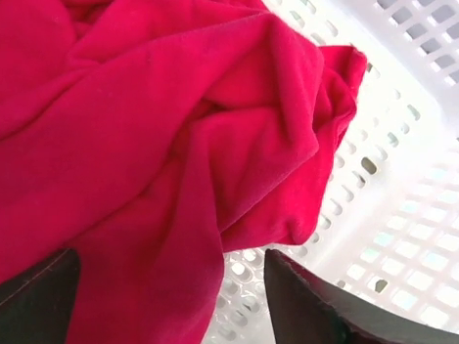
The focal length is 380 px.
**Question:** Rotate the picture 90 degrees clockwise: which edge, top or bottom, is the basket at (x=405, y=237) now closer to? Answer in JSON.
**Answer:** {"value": "bottom"}

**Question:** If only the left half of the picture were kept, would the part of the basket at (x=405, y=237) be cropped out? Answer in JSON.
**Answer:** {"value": "yes"}

